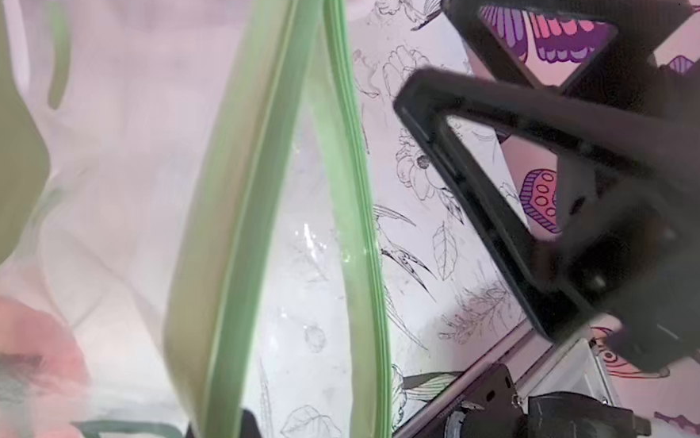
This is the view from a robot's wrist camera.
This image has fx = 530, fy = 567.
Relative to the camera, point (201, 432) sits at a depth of 8.5 cm.
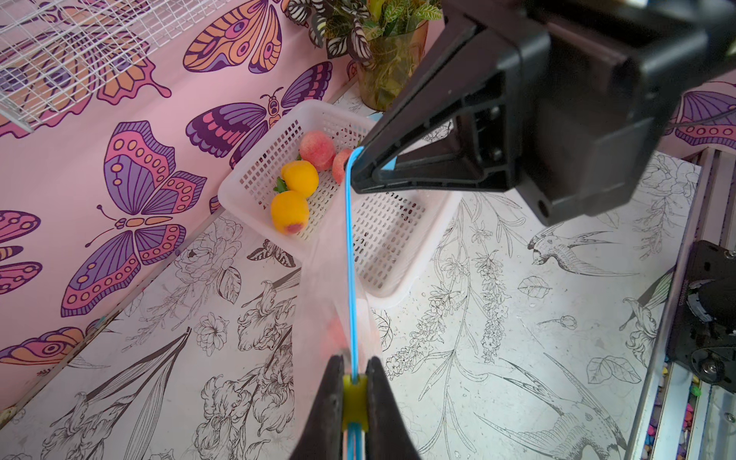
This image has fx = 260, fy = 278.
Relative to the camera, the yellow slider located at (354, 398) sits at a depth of 8.2 cm.
